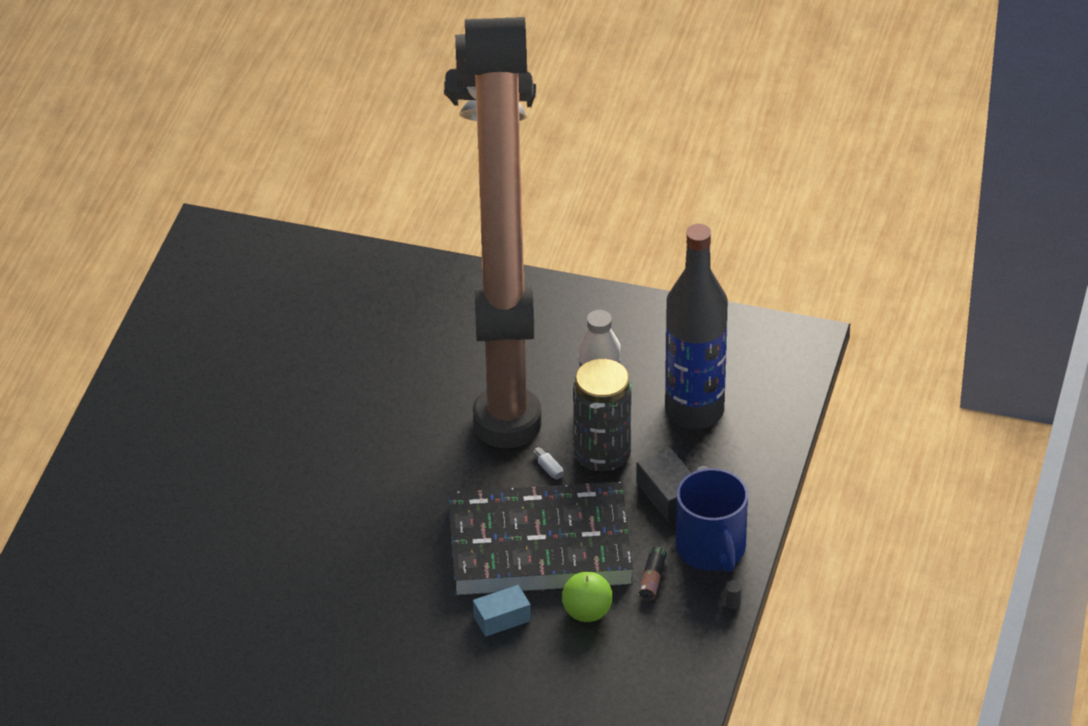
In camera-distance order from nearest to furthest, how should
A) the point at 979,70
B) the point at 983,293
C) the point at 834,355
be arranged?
the point at 834,355
the point at 983,293
the point at 979,70

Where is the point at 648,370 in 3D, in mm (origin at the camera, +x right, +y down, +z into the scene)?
(133, 9, 4659)

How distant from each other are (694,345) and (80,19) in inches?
91.68

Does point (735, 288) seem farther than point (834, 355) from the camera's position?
Yes

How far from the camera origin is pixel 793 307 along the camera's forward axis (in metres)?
5.934

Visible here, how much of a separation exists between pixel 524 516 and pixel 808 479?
1293mm

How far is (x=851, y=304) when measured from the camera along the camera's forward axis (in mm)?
5937

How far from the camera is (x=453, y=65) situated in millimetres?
6385

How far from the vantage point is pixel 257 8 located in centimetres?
650.8

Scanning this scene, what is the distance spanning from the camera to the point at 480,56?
4.228 m

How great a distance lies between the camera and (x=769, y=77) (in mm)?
6351

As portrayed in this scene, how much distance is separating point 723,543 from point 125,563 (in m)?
0.729

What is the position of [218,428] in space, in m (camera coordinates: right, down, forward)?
(-0.411, 0.083, 4.593)

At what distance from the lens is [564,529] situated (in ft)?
14.509

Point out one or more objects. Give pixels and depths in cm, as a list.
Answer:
- plug (548, 463): 452.2 cm

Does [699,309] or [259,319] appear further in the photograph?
[259,319]

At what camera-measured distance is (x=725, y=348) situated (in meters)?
4.519

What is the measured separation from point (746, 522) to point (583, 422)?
24.2 cm
